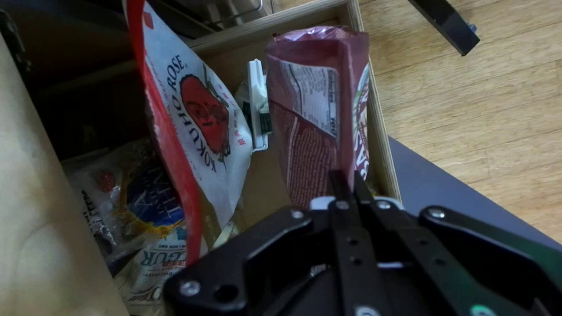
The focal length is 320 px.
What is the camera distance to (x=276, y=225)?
113 millimetres

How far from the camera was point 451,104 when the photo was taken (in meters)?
1.300

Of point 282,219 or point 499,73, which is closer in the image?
point 282,219

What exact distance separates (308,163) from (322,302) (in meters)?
0.118

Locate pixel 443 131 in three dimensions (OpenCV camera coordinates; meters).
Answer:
(0.659, -0.114, 1.329)

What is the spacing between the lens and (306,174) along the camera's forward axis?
0.649ft

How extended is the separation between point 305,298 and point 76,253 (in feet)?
0.565

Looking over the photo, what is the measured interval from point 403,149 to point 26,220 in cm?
91.5

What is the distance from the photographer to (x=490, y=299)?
0.072m

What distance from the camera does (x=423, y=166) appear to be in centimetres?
77.1

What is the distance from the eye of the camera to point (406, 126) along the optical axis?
1.332 metres

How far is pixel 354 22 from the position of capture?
13.55 inches

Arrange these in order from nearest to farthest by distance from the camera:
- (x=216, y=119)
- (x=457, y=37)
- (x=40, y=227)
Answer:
(x=40, y=227), (x=216, y=119), (x=457, y=37)

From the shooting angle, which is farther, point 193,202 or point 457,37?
point 457,37

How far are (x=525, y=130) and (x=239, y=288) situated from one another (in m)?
1.576

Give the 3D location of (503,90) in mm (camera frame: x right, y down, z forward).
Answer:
(866, -269, 1270)

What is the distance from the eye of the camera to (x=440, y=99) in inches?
51.08

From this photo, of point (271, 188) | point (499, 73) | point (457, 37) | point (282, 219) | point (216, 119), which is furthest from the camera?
point (499, 73)

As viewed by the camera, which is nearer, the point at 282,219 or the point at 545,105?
the point at 282,219

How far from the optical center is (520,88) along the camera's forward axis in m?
1.262

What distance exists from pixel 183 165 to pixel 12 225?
0.087m

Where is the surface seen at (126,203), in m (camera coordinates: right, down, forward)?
(-0.199, 0.057, 0.408)

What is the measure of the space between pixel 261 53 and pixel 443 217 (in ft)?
1.283
